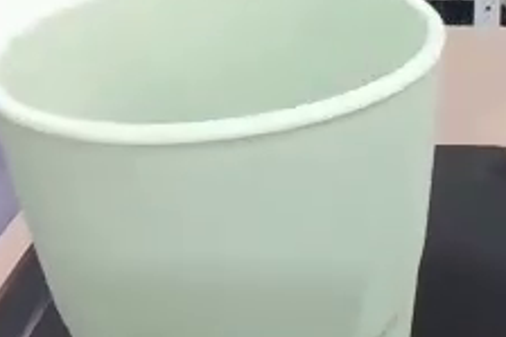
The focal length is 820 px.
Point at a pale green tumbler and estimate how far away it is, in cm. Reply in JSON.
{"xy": [220, 134], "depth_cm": 11.3}
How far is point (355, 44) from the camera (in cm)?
17.1
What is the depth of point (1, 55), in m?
0.142
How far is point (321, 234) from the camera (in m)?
0.129
